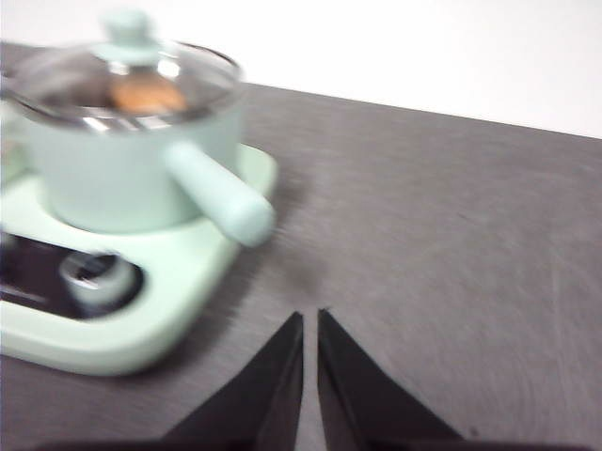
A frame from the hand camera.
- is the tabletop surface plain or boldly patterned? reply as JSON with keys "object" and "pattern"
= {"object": "tabletop surface", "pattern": "plain"}
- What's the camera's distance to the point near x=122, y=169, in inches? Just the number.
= 10.4
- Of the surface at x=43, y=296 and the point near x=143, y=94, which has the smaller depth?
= surface at x=43, y=296
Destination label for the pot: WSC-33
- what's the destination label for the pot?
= WSC-33
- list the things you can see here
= A pale green toy-like pot with a clear lid and an orange-brown item inside, a light green stove base with a knob, a dark gray surface, and dark gripper fingers.
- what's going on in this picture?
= A dark gripper is over a dark gray surface, with a lidded pale green pot sitting on a light green stove base to the left.
